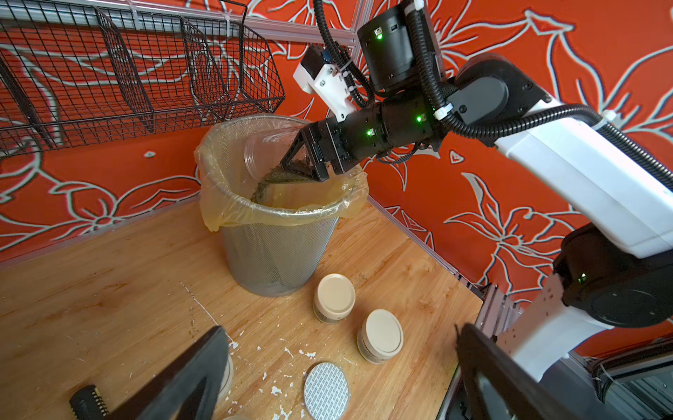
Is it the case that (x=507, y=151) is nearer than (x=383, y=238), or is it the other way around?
(x=507, y=151)

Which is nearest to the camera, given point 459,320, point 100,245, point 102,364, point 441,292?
point 102,364

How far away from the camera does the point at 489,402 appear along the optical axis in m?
0.079

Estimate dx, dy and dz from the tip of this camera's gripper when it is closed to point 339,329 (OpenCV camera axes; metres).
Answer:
(-0.003, 0.205, 0.416)

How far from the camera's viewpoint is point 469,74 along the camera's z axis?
0.768 feet

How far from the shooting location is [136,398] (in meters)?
0.062

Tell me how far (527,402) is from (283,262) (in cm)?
41.1

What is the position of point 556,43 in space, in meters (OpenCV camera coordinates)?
(0.428, -0.298, 0.467)

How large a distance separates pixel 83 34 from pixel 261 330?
20.65 inches

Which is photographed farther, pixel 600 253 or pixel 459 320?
pixel 459 320

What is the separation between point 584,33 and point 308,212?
1.965 ft

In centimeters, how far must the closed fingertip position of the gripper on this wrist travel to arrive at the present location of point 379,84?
24.2

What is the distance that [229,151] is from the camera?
0.440 meters

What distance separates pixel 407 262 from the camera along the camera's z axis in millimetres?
694

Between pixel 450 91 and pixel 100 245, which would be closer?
pixel 450 91

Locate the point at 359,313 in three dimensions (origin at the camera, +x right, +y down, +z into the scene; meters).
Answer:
(0.044, 0.240, 0.546)

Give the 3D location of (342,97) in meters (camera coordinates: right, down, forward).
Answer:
(0.003, -0.129, 0.307)

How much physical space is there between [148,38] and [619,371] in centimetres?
119.8

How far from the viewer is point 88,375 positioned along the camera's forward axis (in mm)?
362

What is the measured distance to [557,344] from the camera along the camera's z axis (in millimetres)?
337

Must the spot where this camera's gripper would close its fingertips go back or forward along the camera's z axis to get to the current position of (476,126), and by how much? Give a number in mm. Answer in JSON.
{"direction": "forward", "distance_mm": 144}

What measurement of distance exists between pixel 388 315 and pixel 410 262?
249 millimetres

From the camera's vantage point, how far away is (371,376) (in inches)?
18.40

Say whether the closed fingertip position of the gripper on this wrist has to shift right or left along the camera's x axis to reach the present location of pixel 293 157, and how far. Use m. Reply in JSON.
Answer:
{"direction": "left", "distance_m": 0.067}

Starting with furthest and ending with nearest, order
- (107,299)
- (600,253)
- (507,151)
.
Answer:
1. (107,299)
2. (600,253)
3. (507,151)

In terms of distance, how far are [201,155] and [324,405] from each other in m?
0.438

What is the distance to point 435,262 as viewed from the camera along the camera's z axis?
724 millimetres
